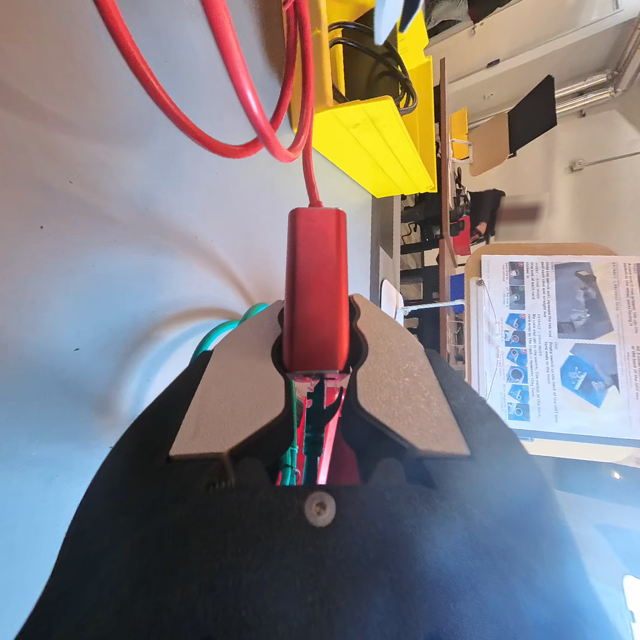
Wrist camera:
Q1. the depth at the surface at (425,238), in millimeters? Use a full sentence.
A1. The range from the camera to the surface at (425,238) is 1979mm.

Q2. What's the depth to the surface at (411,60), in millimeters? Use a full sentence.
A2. Along the camera's viewing axis, the surface at (411,60) is 430mm out.

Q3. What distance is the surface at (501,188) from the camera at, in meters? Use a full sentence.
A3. The surface at (501,188) sits 4.089m from the camera.

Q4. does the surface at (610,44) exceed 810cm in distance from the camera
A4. no

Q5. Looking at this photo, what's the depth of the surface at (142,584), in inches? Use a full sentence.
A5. The z-distance from the camera to the surface at (142,584) is 1.6in.

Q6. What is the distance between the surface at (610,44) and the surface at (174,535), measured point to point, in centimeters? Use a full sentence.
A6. The distance from the surface at (610,44) to the surface at (174,535) is 613.7cm.

